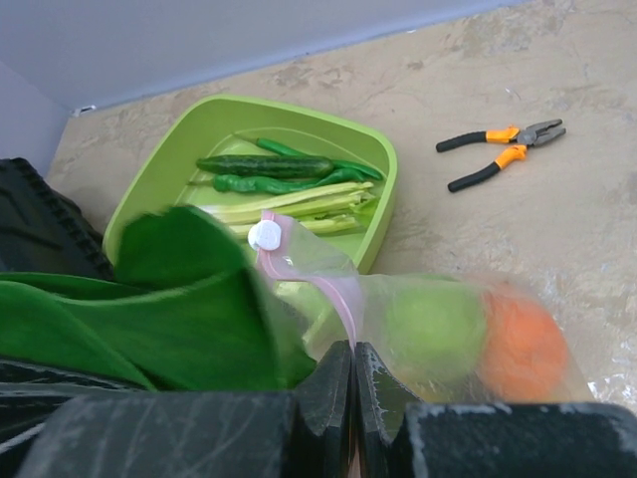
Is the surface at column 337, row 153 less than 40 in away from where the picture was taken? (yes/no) Yes
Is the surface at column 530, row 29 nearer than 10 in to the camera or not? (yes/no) No
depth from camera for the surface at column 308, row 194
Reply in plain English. Somewhere near 21 in.
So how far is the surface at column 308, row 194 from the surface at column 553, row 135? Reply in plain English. My estimate is 11 in.
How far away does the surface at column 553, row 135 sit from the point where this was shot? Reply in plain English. 18 in from the camera.
